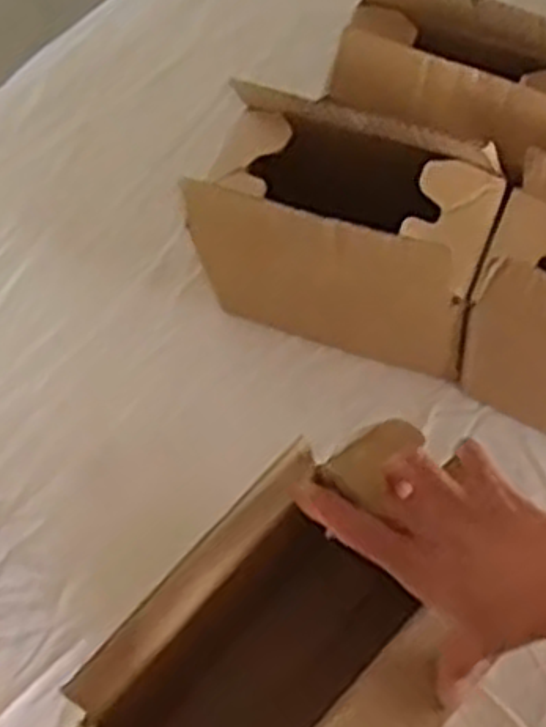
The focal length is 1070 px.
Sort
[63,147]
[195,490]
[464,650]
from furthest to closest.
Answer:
[63,147] → [195,490] → [464,650]

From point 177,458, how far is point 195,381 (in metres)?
0.059

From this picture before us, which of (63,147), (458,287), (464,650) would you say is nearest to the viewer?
(464,650)

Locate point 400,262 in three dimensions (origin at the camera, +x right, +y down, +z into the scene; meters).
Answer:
(0.074, -0.059, 0.617)

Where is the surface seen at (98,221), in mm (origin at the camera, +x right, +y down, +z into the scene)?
(-129, -106, 812)

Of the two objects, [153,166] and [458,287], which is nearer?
[458,287]

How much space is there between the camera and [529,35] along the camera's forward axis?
2.244 feet

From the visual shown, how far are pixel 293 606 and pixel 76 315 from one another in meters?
0.272

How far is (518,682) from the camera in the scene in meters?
0.637

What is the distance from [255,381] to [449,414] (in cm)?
13.8

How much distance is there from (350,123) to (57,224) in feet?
0.847

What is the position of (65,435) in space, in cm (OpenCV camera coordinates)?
(-14.3, 5.0, 75.5)

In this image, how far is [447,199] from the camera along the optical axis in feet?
2.108

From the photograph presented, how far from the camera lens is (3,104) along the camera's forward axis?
2.763ft

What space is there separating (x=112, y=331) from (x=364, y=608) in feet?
0.896

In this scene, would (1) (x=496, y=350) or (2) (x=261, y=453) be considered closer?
(1) (x=496, y=350)

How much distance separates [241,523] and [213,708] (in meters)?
0.163

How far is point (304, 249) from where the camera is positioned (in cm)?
64.5

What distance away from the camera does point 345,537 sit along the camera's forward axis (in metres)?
0.529

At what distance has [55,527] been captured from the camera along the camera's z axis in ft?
2.382

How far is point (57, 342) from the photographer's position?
0.781 metres

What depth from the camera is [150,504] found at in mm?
723

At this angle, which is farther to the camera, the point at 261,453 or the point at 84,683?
the point at 261,453
